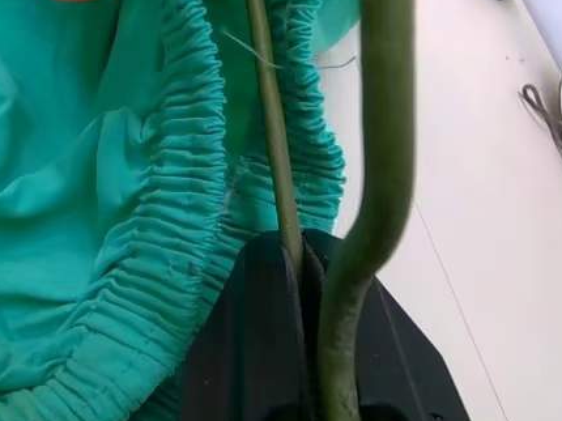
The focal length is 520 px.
Prompt: Is the spot at (484, 345) nearer to the camera than the spot at (357, 230), or the other way round?
Response: The spot at (357, 230)

Prompt: Of the two, the spot at (383, 32) and the spot at (144, 126), which one is farther back?
Response: The spot at (144, 126)

Prompt: Find the depth of the spot at (479, 339). I need it in inches.
Response: 11.6 in

Prompt: how far away is the spot at (24, 301) from the spot at (228, 249)
I need it in inches.
Response: 1.4 in

Prompt: the depth at the spot at (228, 249)? I need it in inches.
Response: 3.6 in

Prompt: Estimate depth: the spot at (24, 301). I need it in inches.
Response: 3.4 in

Prompt: Please compute the straight-line distance between the spot at (479, 339) and the spot at (484, 345). I need it in inches.
Response: 0.2 in

Prompt: Straight-line distance, the spot at (144, 126) to the spot at (357, 230)? I need it in inches.
Response: 2.2 in

